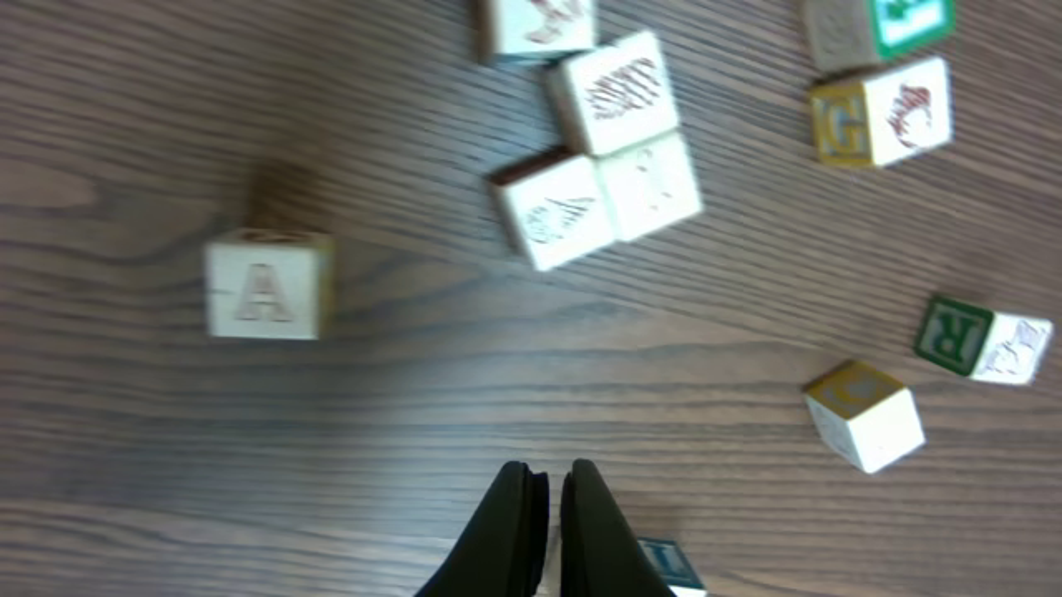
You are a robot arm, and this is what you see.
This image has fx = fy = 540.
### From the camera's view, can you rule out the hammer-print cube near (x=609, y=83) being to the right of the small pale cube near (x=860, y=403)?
yes

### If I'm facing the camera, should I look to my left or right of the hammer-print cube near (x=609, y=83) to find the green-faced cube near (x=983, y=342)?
left

